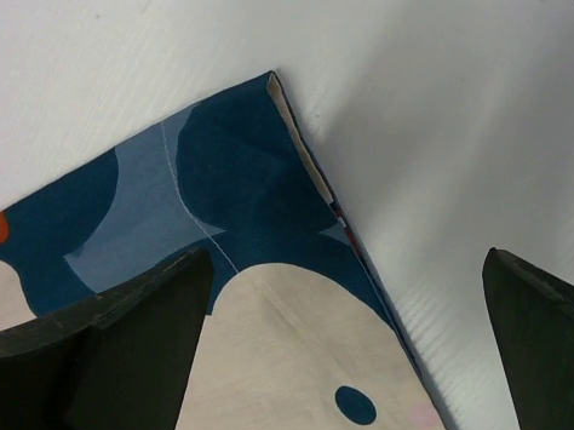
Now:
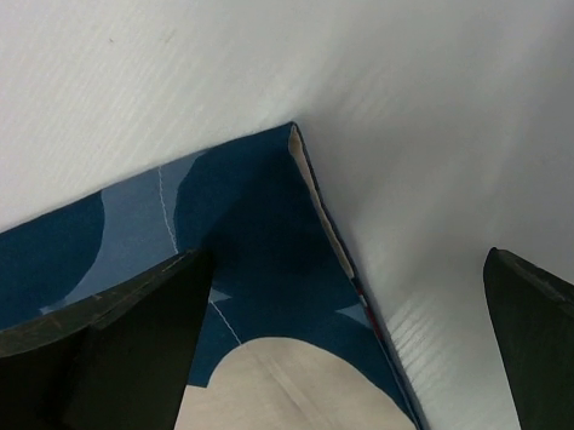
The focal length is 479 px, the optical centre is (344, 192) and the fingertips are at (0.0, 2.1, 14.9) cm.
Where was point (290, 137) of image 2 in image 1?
[269, 83]
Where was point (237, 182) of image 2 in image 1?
[226, 125]
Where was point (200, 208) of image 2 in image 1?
[197, 151]
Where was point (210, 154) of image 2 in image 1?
[203, 104]
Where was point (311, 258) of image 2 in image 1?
[293, 188]
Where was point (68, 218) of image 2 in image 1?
[87, 174]
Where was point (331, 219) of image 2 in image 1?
[309, 151]
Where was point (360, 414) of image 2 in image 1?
[346, 328]
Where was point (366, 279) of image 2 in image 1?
[342, 202]
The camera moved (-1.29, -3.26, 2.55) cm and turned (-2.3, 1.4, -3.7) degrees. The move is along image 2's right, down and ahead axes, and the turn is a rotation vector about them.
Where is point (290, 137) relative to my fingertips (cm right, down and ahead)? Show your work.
In image 1: (269, 83)
Lens distortion: small
Corrected for the turn = (269, 83) rotated by (2.3, -1.4, 3.7) degrees = (264, 57)
Disparity in y = 57 - 137 = -80 px
Pixels from centre = 57 - 192 = -135 px
Depth = (focal length * move down - pixels from centre * move ahead) / disparity = (479 * (-3.26) - (-135) * 2.55) / (-80) = (-1561.54 - (-344.25)) / (-80) = -1217.29 / (-80) = 15.2 cm
Right of the camera = (x - centre x) * depth / focal length = (290 - 344) * 15.2 / 479 = -1.7 cm
Down from the camera = (y - centre y) * depth / focal length = (137 - 192) * 15.2 / 479 = -1.7 cm
From the fingertips = (right, down, depth) - fingertips = (-1.7, -1.7, 15.2) - (0.0, 2.1, 14.9) = (-1.7, -3.8, 0.3) cm
Is that point where the fingertips would close? no
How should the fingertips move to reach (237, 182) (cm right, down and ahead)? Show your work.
In image 1: (226, 125)
Lens distortion: small
Corrected for the turn = (226, 125) rotated by (2.3, -1.4, 3.7) degrees = (218, 97)
Disparity in y = 97 - 182 = -85 px
Pixels from centre = 97 - 192 = -95 px
Depth = (focal length * move down - pixels from centre * move ahead) / disparity = (479 * (-3.26) - (-95) * 2.55) / (-85) = (-1561.54 - (-242.25)) / (-85) = -1319.29 / (-85) = 15.5 cm
Right of the camera = (x - centre x) * depth / focal length = (237 - 344) * 15.5 / 479 = -3.5 cm
Down from the camera = (y - centre y) * depth / focal length = (182 - 192) * 15.5 / 479 = -0.3 cm
From the fingertips = (right, down, depth) - fingertips = (-3.5, -0.3, 15.5) - (0.0, 2.1, 14.9) = (-3.5, -2.4, 0.6) cm
Is that point where the fingertips would close? no
